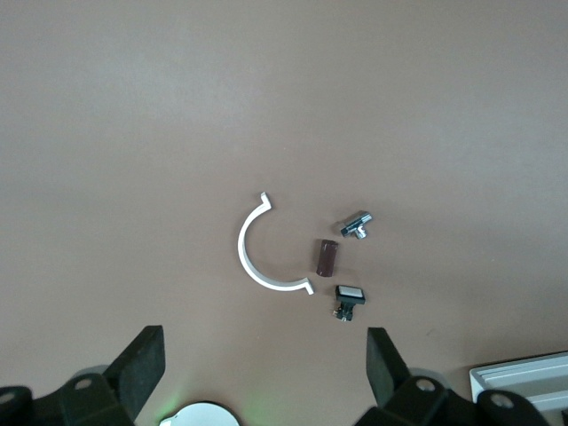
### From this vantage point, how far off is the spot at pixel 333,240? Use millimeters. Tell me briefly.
614 mm, roughly.

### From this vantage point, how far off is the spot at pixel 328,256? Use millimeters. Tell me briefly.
596 mm, roughly.

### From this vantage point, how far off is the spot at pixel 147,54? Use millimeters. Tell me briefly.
557 mm, roughly.

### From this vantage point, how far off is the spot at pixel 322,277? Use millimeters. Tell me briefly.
632 mm, roughly.

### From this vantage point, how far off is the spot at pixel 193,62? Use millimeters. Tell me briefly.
559 mm, roughly.

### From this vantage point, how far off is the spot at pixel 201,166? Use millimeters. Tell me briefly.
594 mm, roughly.

